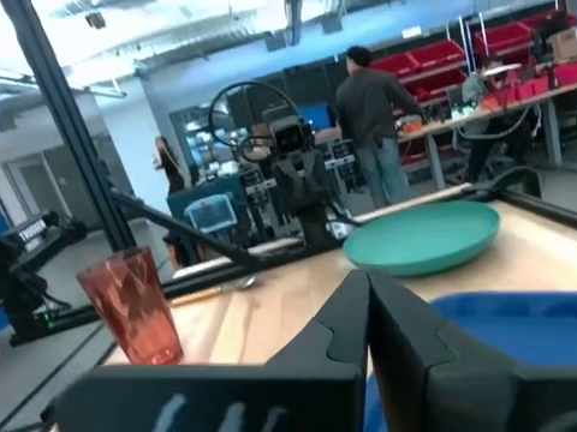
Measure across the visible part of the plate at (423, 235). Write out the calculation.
Real size ≈ 23.8 cm
Edge pixels: (350, 260), (500, 219)
Apparent size = sqrt((500 - 350)^2 + (260 - 219)^2) = 156 px
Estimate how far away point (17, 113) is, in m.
4.344
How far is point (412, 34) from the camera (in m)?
4.598
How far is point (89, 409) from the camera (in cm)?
3.5
